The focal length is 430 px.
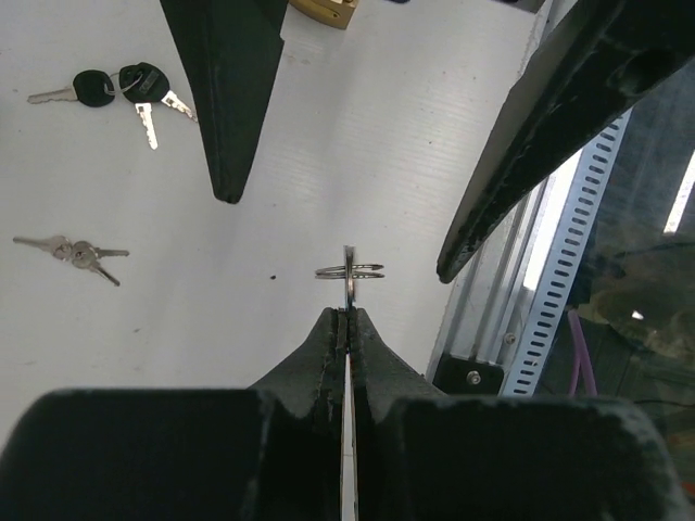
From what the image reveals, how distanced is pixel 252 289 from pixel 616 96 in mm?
334

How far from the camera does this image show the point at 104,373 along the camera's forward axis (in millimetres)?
371

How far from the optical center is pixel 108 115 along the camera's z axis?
0.338 meters

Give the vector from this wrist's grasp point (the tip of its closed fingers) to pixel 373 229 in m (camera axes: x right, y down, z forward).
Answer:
(0.023, -0.050, 0.242)

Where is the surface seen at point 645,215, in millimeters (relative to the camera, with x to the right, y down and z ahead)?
(312, -52, 441)

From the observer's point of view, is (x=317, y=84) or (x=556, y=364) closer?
(x=317, y=84)

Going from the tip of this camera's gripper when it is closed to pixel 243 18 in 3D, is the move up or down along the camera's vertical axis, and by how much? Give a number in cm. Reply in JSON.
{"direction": "up", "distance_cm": 8.2}

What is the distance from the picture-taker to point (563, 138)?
93 mm

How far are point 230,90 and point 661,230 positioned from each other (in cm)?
49.4

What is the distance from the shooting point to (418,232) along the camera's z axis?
39.9 cm

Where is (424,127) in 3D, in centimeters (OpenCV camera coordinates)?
(6.9, -12.4, 38.3)

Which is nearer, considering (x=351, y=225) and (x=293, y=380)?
(x=293, y=380)

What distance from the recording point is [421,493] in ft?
0.097

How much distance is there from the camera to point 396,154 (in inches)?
15.09

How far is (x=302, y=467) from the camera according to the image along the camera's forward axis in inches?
2.01

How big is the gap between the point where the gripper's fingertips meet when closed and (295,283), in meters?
0.243

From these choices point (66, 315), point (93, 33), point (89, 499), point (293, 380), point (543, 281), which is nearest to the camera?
point (89, 499)

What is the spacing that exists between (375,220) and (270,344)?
0.488 ft

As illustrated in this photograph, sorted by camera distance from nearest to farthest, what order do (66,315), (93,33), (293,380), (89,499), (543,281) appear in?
(89,499)
(293,380)
(93,33)
(66,315)
(543,281)

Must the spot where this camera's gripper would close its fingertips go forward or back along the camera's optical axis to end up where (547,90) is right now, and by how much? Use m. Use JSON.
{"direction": "back", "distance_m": 0.062}

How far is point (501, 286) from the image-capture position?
0.425 metres

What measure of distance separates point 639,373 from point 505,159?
0.656 m

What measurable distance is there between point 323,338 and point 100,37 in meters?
0.348

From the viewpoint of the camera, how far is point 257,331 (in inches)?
15.31

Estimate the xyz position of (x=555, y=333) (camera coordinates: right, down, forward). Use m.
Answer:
(0.218, 0.073, 0.445)

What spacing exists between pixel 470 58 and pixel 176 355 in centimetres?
37.6
